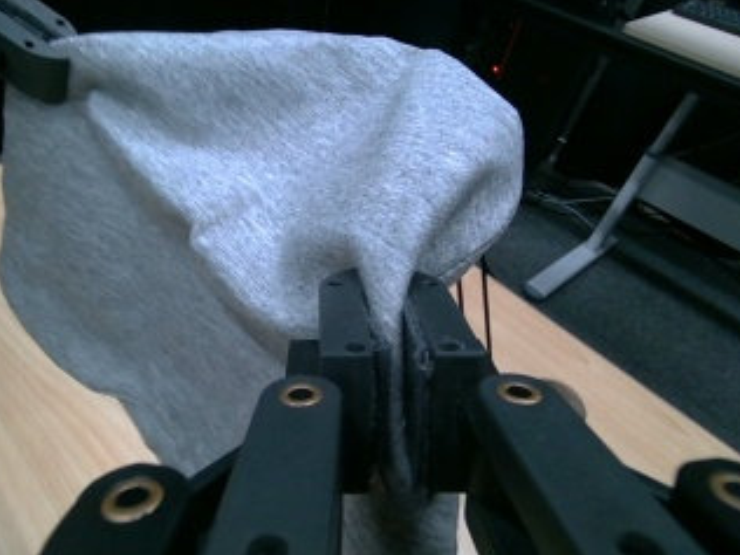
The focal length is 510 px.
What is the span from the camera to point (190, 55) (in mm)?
168

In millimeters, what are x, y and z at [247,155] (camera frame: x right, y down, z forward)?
(-42, -42, 171)

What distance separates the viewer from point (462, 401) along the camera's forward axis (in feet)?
0.258

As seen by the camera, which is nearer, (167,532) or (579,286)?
(167,532)

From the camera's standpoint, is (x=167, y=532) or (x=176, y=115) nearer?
(x=167, y=532)

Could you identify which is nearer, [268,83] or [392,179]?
[392,179]

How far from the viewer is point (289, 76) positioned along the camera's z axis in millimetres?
169

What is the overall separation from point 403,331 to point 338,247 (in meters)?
0.036

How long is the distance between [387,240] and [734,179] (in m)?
1.973

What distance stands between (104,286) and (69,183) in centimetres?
4.3

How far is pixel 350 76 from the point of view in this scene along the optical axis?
16.9 cm

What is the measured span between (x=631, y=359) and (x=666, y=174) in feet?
1.776

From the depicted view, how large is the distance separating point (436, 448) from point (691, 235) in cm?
217.8

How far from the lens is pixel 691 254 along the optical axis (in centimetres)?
191.1

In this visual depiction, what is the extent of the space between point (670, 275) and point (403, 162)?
194.7cm

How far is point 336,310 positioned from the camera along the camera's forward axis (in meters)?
0.092

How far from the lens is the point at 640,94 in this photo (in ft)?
5.973

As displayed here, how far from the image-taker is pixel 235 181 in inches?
6.58

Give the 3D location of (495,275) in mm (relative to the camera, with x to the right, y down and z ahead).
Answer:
(379, -7, 1589)

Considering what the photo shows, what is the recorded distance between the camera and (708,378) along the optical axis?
1.463m

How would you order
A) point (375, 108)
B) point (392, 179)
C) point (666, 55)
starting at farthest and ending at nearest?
point (666, 55) > point (375, 108) > point (392, 179)

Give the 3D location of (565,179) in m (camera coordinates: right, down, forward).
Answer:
(0.769, -0.390, 2.071)

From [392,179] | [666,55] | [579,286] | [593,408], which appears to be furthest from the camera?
[579,286]
